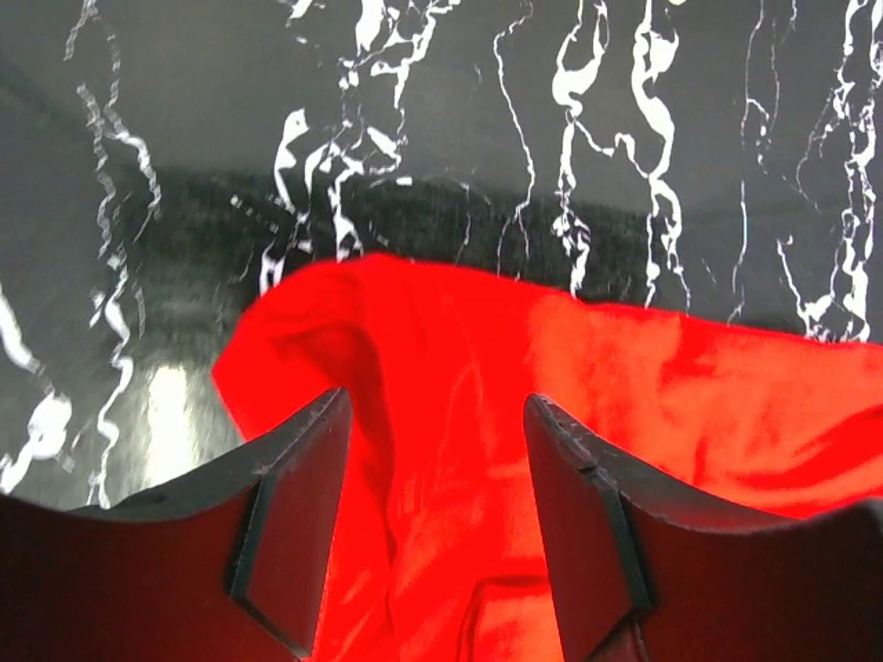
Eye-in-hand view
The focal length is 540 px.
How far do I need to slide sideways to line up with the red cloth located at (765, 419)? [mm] right by 161mm
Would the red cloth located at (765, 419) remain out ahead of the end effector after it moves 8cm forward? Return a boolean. false
